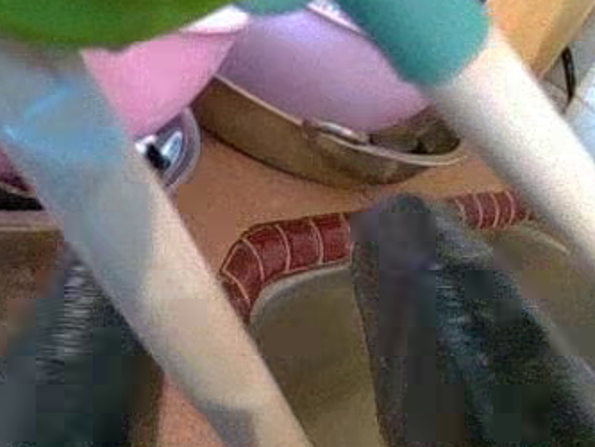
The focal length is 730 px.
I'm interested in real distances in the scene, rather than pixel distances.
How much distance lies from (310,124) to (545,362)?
0.20 metres

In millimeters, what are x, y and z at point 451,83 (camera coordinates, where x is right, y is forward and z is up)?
(11, 53, 10)

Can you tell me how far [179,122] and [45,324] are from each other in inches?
5.74

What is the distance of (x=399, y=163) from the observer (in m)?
0.28

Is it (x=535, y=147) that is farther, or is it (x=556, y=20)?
(x=556, y=20)

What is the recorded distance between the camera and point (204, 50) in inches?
6.30

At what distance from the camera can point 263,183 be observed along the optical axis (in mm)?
270

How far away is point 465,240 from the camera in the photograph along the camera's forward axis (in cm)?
8.4

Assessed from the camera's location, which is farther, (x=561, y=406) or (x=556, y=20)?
(x=556, y=20)

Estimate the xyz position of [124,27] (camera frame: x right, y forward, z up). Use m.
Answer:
(-0.010, 0.040, 0.011)

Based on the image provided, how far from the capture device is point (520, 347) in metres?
0.07

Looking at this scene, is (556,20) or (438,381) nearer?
(438,381)

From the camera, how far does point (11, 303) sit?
161 millimetres

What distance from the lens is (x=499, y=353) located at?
0.221 ft

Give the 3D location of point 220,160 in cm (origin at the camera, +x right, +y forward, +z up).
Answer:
(-2.9, 26.7, 2.4)

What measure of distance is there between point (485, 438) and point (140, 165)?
3.6 centimetres

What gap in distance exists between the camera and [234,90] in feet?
0.84

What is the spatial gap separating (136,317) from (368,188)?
25.5cm

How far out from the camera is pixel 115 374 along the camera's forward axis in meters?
0.06

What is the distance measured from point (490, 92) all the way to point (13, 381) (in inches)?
1.82
